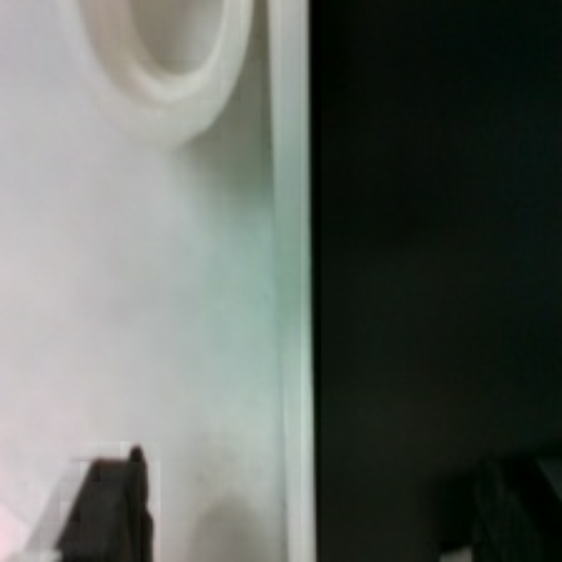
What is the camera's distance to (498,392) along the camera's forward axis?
123 mm

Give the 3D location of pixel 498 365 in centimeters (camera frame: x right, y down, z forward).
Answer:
(6.4, 1.5, 12.0)

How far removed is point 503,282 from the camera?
115 mm

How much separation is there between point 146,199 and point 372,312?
63 mm

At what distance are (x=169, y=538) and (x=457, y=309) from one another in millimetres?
95

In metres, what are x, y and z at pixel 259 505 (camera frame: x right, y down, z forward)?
(-0.008, 0.040, 0.123)

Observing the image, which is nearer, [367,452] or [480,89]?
[480,89]

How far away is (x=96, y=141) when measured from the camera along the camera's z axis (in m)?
0.095

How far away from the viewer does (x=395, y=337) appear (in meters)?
0.116

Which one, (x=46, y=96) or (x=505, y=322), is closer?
(x=46, y=96)

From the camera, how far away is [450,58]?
0.329ft

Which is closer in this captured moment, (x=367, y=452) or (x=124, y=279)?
(x=124, y=279)

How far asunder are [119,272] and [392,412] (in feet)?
0.268

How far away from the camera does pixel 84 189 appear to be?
0.097 meters

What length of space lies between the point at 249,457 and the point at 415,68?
76mm

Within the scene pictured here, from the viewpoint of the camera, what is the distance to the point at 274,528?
12.5 centimetres

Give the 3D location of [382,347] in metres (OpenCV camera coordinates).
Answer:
(0.029, 0.012, 0.116)

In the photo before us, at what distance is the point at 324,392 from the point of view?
0.118 metres

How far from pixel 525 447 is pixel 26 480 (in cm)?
15.2

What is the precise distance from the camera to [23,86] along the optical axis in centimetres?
9.1
